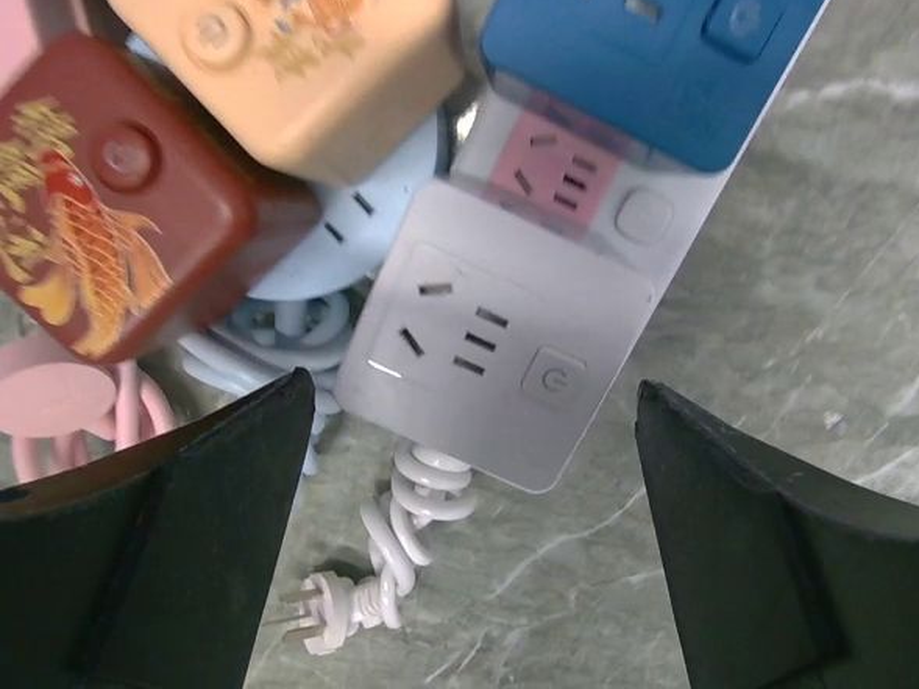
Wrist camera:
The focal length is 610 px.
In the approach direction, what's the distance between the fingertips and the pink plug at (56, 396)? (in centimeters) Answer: 2.5cm
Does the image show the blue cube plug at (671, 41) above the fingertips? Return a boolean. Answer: true
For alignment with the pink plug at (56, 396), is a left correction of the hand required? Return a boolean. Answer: true
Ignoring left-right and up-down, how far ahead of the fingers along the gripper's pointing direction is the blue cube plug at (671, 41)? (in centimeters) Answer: 3.9cm
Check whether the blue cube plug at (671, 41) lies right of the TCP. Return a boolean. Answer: true
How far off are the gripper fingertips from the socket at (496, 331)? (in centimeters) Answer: 2.0cm
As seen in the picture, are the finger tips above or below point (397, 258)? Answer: below
